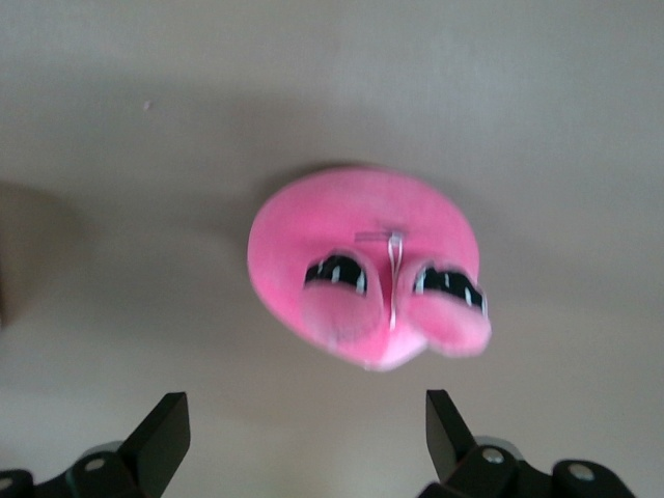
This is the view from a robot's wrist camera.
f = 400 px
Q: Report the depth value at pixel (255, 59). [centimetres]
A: approx. 33.4cm
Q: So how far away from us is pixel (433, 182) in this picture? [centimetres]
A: approx. 36.7cm
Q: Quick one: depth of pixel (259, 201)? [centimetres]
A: approx. 38.0cm
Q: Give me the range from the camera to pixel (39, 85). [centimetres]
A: approx. 34.8cm
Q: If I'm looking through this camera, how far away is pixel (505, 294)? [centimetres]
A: approx. 40.7cm
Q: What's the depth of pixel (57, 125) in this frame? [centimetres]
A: approx. 36.0cm
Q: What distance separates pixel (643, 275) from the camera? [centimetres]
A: approx. 39.4cm
